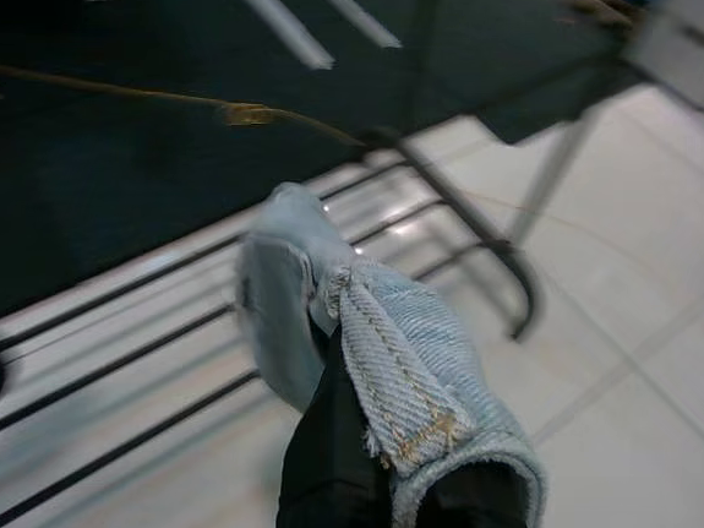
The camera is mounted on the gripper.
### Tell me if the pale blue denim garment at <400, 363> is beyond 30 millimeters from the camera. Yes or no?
yes

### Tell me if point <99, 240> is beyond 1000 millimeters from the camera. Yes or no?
no

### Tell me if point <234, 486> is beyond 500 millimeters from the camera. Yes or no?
yes

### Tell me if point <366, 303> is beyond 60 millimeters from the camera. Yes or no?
yes

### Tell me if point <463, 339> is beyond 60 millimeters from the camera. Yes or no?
yes

